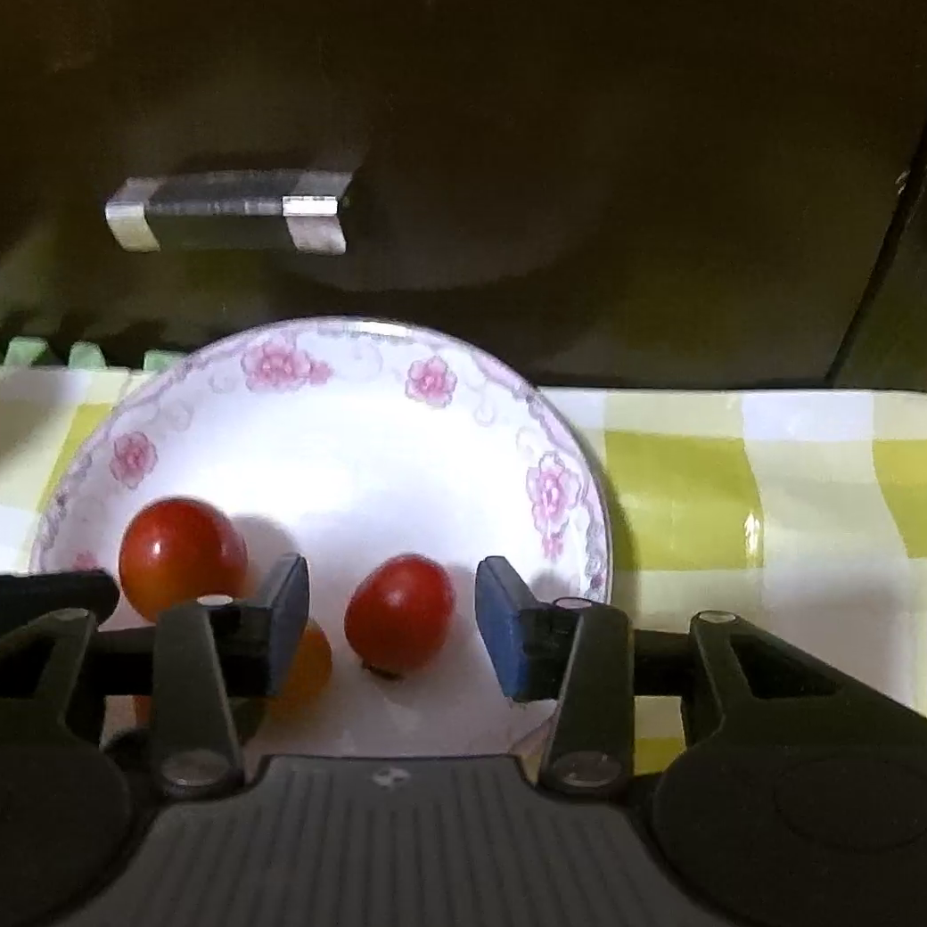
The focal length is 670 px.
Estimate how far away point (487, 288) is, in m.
0.234
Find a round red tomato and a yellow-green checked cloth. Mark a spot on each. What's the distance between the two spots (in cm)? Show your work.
Round red tomato: pixel (401, 608), depth ≈ 17.3 cm
Yellow-green checked cloth: pixel (872, 528), depth ≈ 19.3 cm
Offset across the image ≈ 17.2 cm
Depth offset = 19.3 − 17.3 = 2.0 cm
Distance = √(offset across the image² + depth offset²) = √(17.2² + 2.0²) = 17.3 cm
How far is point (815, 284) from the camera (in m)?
0.194
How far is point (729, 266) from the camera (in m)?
0.200
